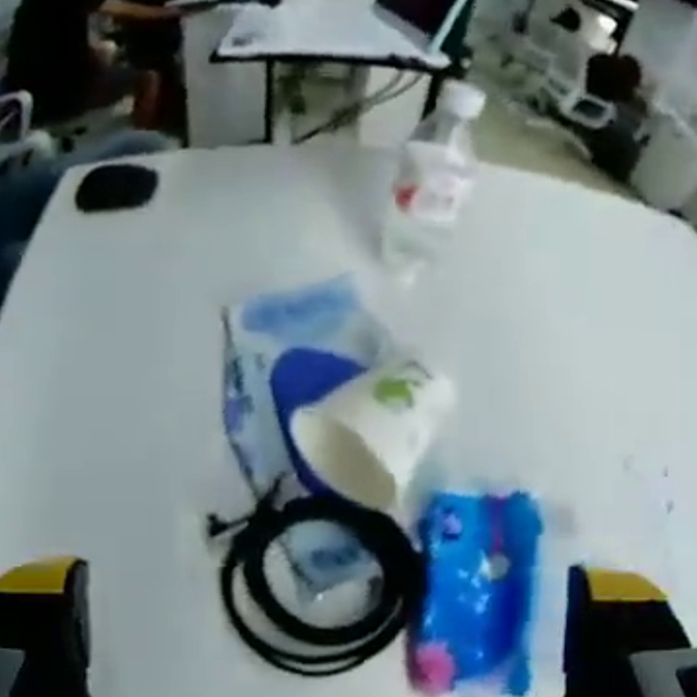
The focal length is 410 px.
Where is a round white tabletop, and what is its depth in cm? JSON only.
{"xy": [96, 417], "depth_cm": 26.0}
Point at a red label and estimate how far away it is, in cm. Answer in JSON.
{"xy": [409, 195], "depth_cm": 29.1}
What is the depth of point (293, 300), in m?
0.309
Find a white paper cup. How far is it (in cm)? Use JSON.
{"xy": [372, 429], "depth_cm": 19.6}
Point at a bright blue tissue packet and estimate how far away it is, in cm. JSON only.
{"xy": [477, 585], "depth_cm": 21.6}
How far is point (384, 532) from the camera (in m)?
0.227
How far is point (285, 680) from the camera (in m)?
0.197
